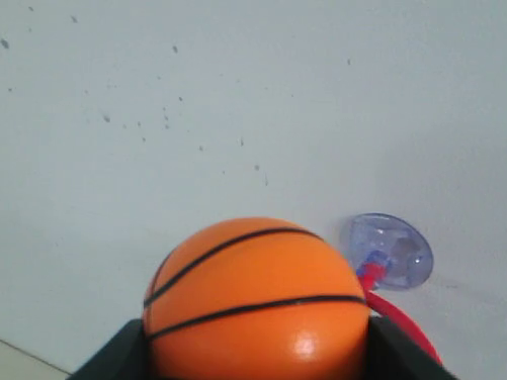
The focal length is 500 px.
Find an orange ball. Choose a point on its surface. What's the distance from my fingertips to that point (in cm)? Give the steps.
Where the fingertips would meet: at (255, 355), depth ≈ 12.0 cm
Orange ball: at (255, 315), depth ≈ 10.0 cm
Ahead = object depth − fingertip depth = 10.0 − 12.0 = -2.0 cm
Right of the fingertips ≈ 0.0 cm
Down from the fingertips ≈ -1.3 cm
Straight-line distance = √(ahead² + right² + down²) = √((-2.0)² + 0.0² + (-1.3)²) = 2.4 cm
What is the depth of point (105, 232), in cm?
33.0
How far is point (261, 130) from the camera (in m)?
0.221
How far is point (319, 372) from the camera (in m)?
0.099
